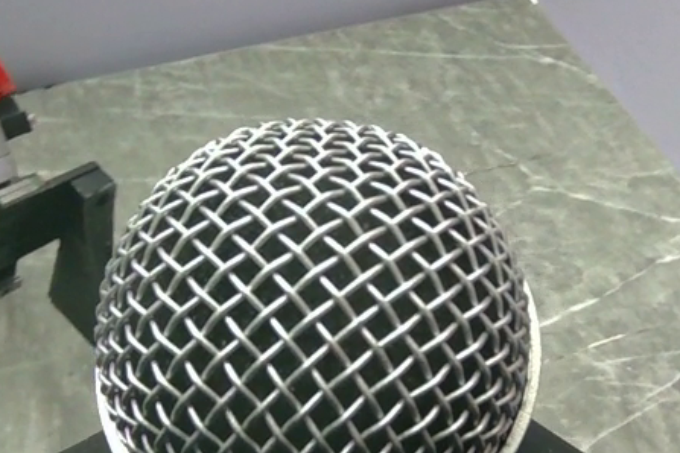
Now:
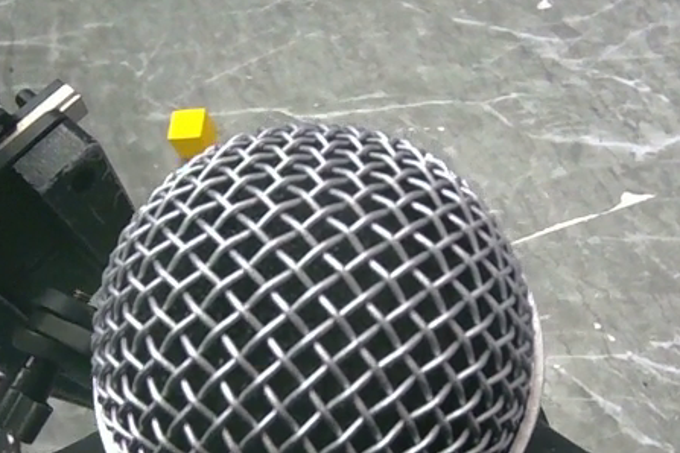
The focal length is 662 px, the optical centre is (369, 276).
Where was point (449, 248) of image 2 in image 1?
moved
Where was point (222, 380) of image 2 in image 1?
moved
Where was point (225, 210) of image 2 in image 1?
moved
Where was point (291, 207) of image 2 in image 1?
moved
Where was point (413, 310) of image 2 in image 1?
moved
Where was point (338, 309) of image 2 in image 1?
moved
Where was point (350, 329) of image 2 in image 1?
moved
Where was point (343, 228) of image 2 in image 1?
moved
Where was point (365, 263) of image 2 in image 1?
moved
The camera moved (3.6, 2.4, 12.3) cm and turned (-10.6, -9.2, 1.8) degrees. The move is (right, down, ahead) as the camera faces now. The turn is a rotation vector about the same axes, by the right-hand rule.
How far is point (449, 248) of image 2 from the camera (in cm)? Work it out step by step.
In image 1: it moved, so can't triangulate
Depth by eye ≈ 7.7 cm
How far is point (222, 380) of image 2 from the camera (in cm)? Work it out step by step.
In image 1: it moved, so can't triangulate
Depth by eye ≈ 7.0 cm
